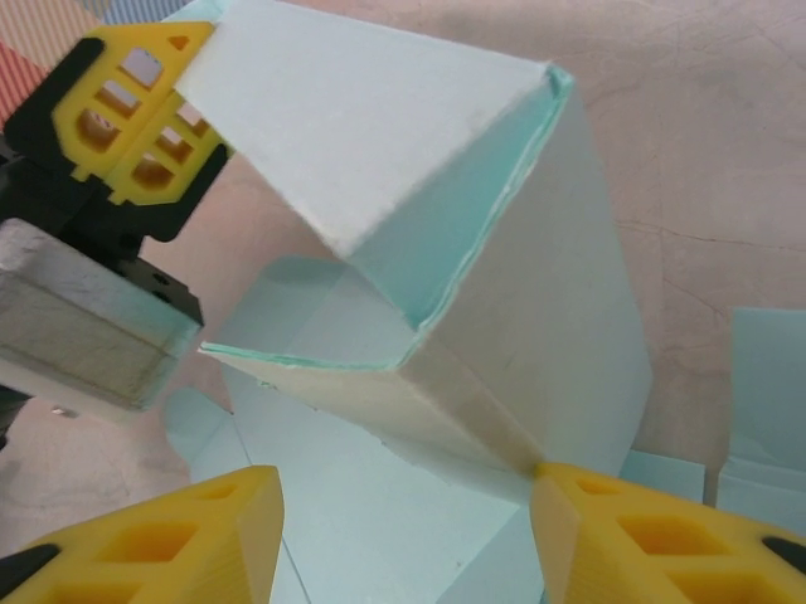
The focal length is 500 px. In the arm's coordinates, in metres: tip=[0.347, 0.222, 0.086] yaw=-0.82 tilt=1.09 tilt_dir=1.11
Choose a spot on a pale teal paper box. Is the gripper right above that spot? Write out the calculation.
Pale teal paper box: pixel (480, 324)
Where the gripper would land: (547, 522)
Error right in the image ~ 0.028 m (as if seen from straight overhead; perspective puts the point's pixel left of the landing spot)
Error up in the image ~ 0.017 m
Image right, in the arm's axes = (cos(yaw), sin(yaw)) = (cos(-0.82), sin(-0.82)) = (0.682, -0.731)
Image up, in the arm's axes = (-sin(yaw), cos(yaw)) = (0.731, 0.682)
Move = error right * image right + error up * image up = 0.028 * (0.682, -0.731) + 0.017 * (0.731, 0.682) = (0.032, -0.009) m
Goal = tip + move = (0.347, 0.222) + (0.032, -0.009) = (0.379, 0.213) m
Distance to move = sqrt(0.032**2 + (-0.009)**2) = 0.033 m
Lined up (within 0.02 m)? 0.033 >= 0.02, so no
